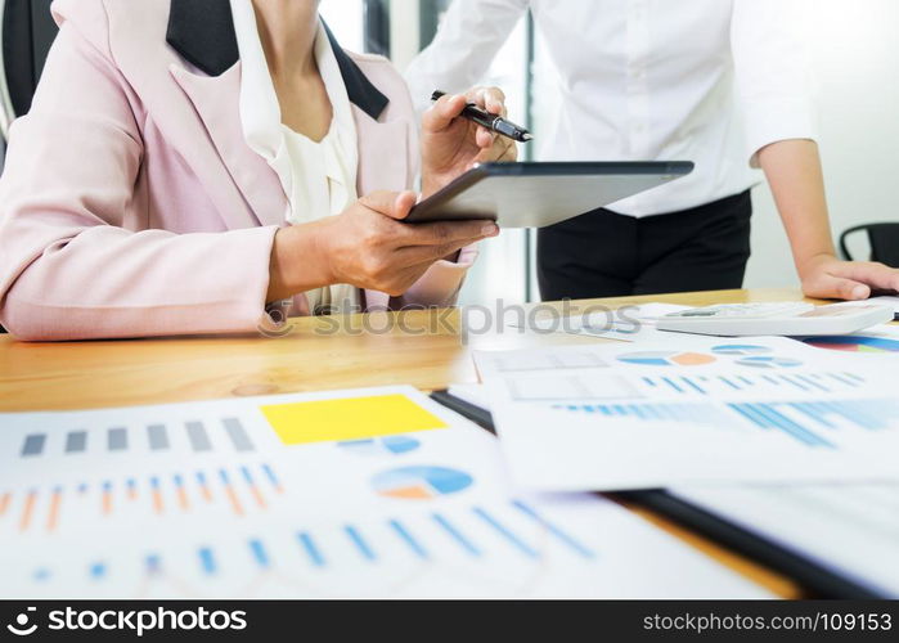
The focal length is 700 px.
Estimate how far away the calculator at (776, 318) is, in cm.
60.4
